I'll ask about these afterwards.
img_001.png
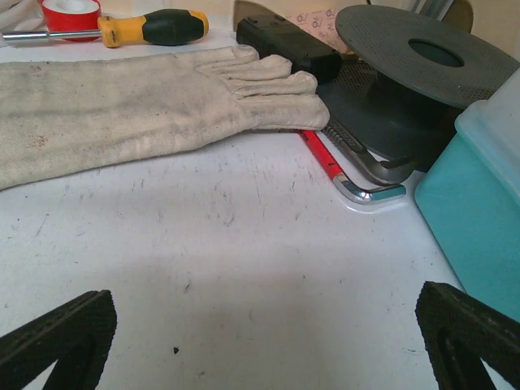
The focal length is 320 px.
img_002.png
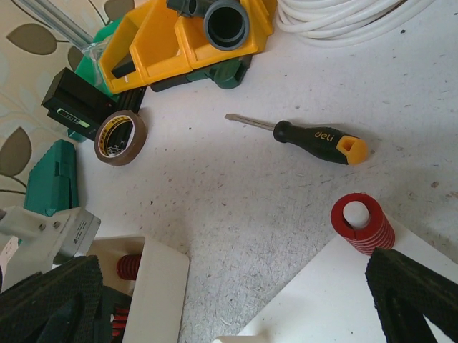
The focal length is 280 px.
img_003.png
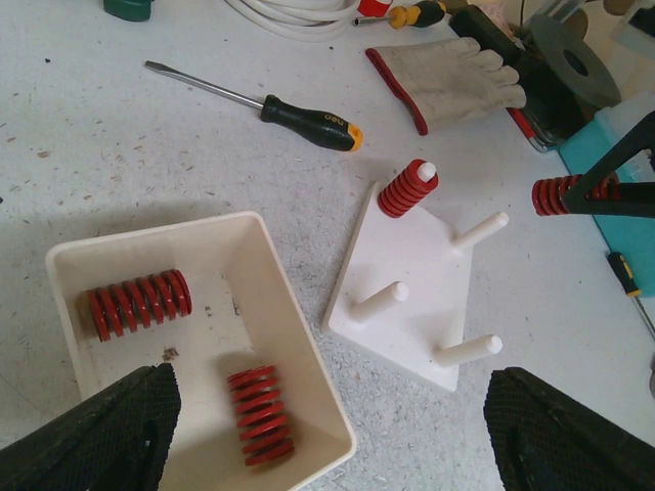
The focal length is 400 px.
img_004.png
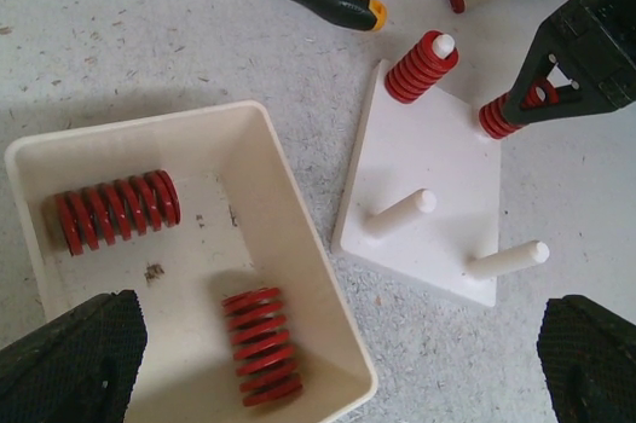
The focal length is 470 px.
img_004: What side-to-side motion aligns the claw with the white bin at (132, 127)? 9.4cm to the left.
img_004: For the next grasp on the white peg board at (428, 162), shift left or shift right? Right.
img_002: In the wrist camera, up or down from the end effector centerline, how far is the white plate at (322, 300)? 11.7cm down.
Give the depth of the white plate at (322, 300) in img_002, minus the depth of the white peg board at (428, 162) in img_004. -13.0cm.
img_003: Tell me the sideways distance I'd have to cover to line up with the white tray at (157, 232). 9.5cm to the left.
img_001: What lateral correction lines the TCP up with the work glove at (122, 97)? 10.8cm to the left.
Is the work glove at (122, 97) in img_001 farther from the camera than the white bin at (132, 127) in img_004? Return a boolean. True
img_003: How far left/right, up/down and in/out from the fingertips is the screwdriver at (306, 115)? 2.9cm to the left, 2.6cm up, 30.9cm forward.
